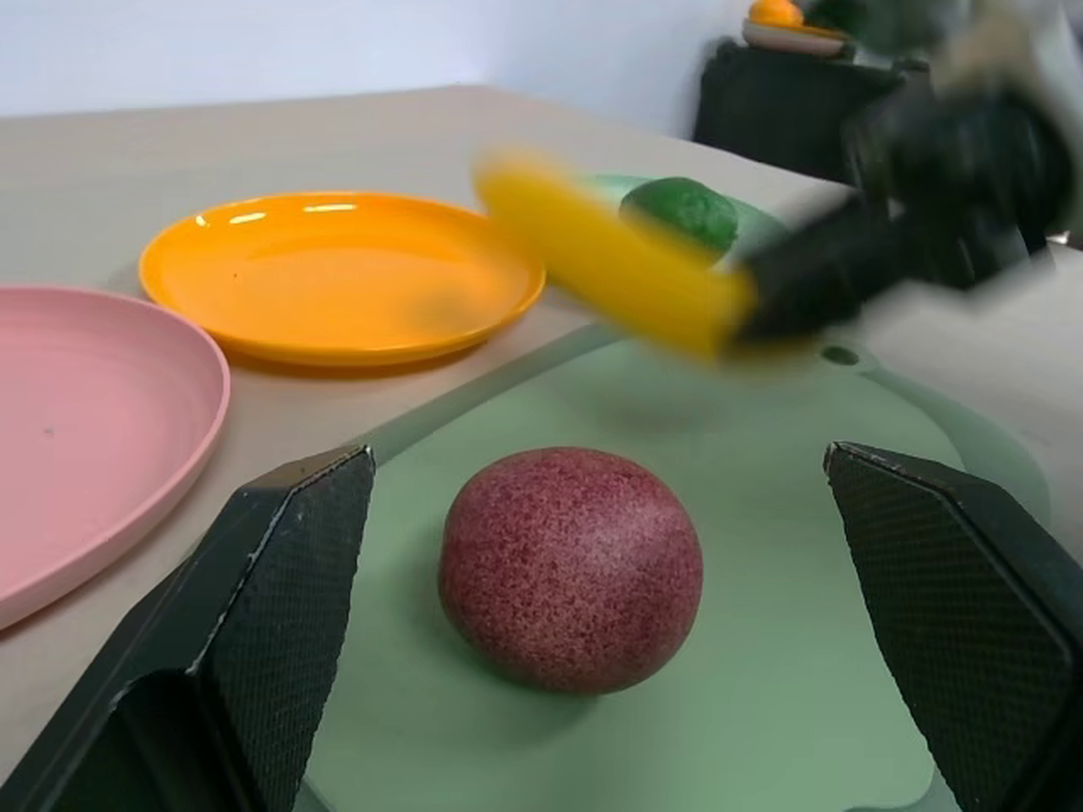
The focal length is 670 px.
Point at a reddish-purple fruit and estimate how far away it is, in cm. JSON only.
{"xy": [569, 567], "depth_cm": 14.2}
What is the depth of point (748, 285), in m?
0.20
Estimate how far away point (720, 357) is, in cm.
20.9
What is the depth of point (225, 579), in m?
0.06
